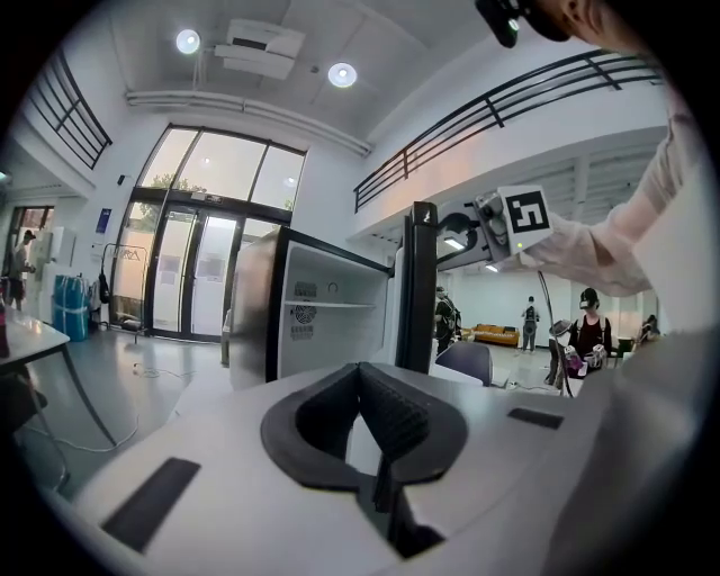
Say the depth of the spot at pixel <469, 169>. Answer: That's 146.2 centimeters.
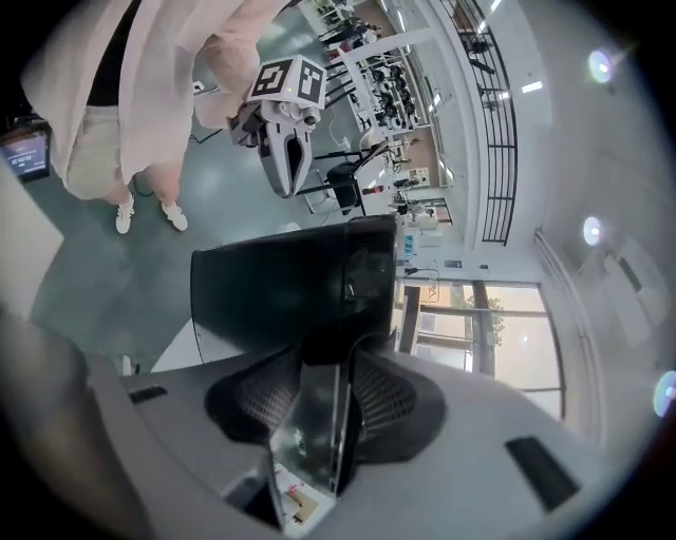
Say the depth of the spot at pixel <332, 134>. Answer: That's 233.7 centimeters.
